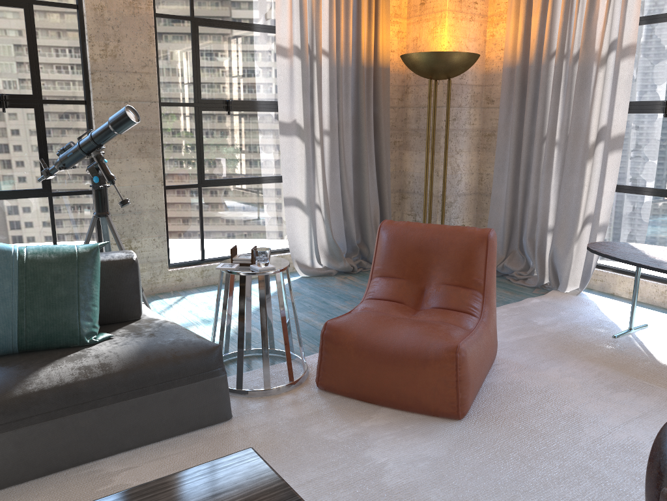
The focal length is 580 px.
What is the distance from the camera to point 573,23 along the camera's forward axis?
14.5ft

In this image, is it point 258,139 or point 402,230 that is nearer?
point 402,230

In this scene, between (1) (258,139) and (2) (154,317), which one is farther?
(1) (258,139)

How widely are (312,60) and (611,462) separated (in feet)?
11.9

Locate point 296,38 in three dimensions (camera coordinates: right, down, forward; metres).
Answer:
(-0.30, -1.70, 4.65)

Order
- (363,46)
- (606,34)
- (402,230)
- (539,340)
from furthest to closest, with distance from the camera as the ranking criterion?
(363,46) > (606,34) > (539,340) > (402,230)

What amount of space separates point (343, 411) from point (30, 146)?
281 cm

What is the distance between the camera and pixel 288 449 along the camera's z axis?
2372 millimetres

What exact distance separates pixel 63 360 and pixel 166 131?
2494 millimetres

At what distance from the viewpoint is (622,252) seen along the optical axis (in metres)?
3.60

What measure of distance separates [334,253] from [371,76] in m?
1.58

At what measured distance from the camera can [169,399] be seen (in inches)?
95.1

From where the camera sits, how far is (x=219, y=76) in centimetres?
454

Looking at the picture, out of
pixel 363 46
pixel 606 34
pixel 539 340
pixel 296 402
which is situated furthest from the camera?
pixel 363 46

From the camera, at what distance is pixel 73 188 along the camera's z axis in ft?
13.4

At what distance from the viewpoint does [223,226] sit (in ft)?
15.7

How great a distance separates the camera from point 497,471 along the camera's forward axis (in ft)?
7.34

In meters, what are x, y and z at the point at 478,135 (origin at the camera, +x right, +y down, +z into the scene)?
(1.37, -1.08, 5.45)

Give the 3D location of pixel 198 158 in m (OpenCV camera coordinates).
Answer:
(-1.06, -0.73, 4.56)

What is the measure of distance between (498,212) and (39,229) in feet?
12.1

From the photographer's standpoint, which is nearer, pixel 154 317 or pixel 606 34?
pixel 154 317

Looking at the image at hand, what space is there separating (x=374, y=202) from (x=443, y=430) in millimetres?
2949

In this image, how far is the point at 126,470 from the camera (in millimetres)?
2217
